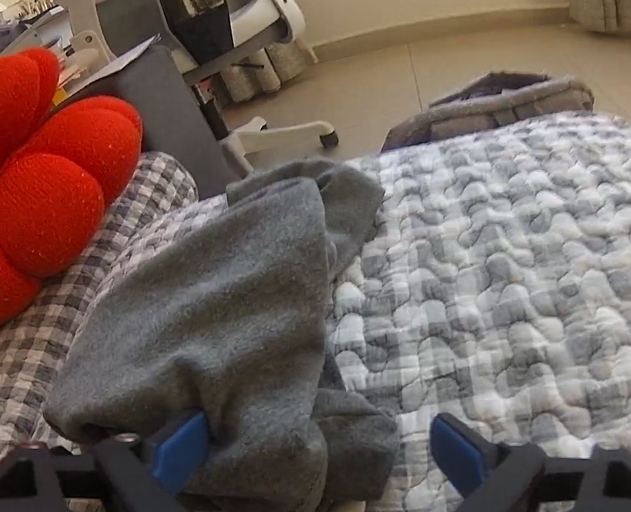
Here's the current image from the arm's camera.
(1) How far is the spot at pixel x=384, y=328 from where the picture was taken? Round it. Tell me briefly.
Solution: The camera is 0.23 m from the spot at pixel x=384, y=328.
(2) What is the true 3D distance from the spot at pixel x=249, y=96 to the spot at pixel x=62, y=325? Round it. Tell me briefly.
Solution: I get 1.64 m.
(3) Out of the spot at pixel x=345, y=358 and the spot at pixel x=301, y=407, which one is the farther away? Tell me briefly.
Solution: I think the spot at pixel x=345, y=358.
(4) What is the distance between the camera and the spot at pixel x=402, y=157? Round it. Tell me briefly.
Solution: It's 0.36 m away.
(5) Which one's further back, the spot at pixel x=249, y=96 or the spot at pixel x=62, y=325? Tell me briefly.
Solution: Farther: the spot at pixel x=249, y=96
